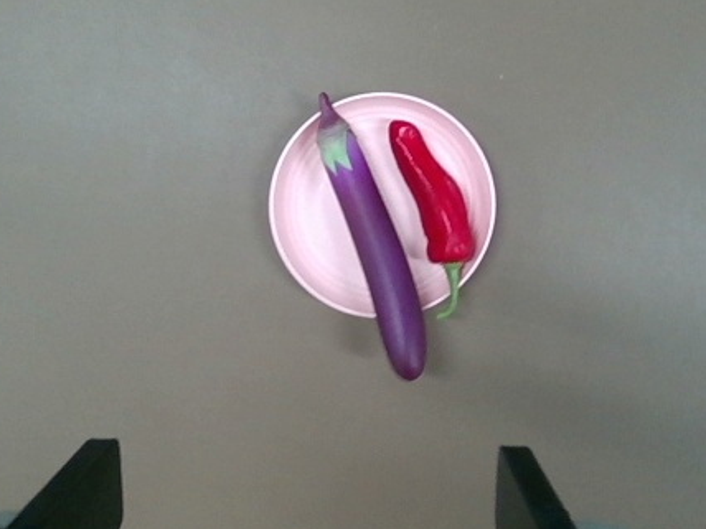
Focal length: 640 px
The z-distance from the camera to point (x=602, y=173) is 58 centimeters.
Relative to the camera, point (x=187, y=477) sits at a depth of 62 centimeters.
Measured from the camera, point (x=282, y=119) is 58 centimeters away.
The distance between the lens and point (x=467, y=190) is 57 centimeters.
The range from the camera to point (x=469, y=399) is 60 centimeters.
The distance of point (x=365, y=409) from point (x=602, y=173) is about 31 centimeters.
